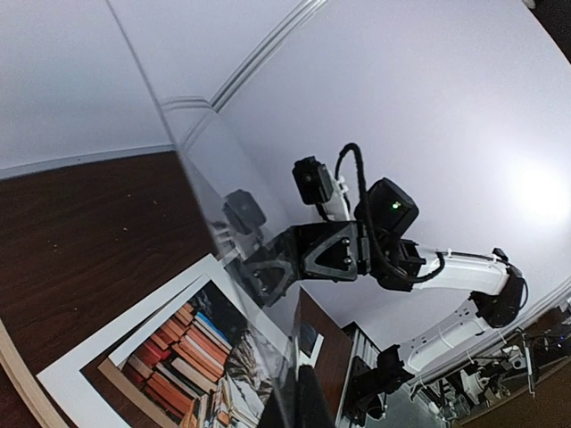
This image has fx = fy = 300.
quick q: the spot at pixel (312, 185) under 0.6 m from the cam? Yes
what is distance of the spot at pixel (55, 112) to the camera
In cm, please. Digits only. 35
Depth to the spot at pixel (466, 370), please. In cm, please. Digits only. 124
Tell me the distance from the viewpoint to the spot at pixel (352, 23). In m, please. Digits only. 0.62
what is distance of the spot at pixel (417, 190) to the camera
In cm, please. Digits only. 68
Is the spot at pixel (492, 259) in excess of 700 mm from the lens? No
